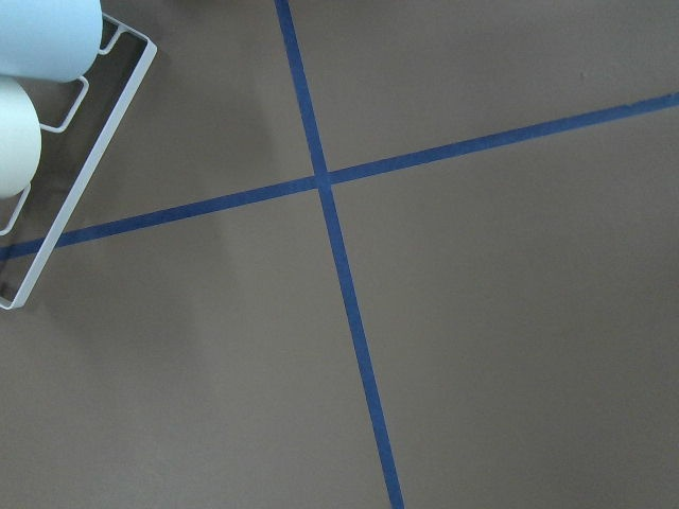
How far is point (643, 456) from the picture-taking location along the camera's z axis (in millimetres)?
368

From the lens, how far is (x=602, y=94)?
0.36 m

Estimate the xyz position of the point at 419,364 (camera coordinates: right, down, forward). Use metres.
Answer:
(0.059, 0.080, 0.368)

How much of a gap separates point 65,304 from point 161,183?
11.7 cm

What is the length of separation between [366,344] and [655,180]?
24.5cm

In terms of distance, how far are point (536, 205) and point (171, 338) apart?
28.9cm

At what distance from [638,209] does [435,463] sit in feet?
0.79

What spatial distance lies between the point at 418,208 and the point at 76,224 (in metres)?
0.26

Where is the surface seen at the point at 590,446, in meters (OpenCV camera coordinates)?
(0.187, 0.142, 0.368)

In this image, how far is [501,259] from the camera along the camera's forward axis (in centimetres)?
36.6

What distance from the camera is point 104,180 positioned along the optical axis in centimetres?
36.7

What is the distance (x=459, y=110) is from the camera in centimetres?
36.4

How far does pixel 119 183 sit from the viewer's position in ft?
1.21

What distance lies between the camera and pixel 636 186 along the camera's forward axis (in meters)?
0.36

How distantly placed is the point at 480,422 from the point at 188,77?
336 mm

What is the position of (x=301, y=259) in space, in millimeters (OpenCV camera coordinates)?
(-28, 1, 368)

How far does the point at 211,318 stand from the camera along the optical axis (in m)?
0.37

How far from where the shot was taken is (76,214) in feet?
1.21
